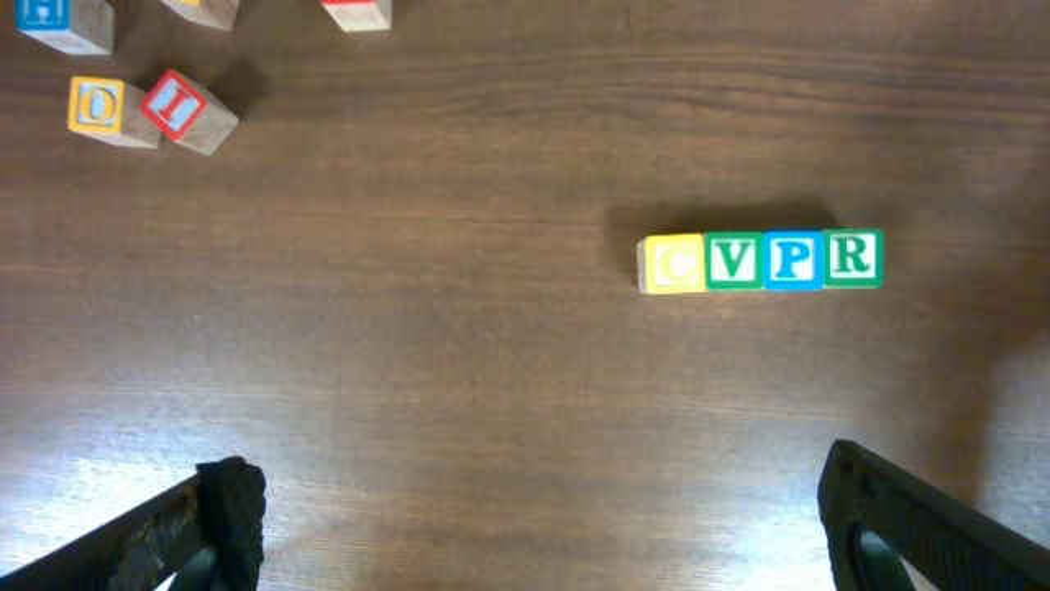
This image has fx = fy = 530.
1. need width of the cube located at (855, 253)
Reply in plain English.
Around 2.9 centimetres, I'd say.
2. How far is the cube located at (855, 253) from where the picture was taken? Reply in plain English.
About 27.3 centimetres from the camera.
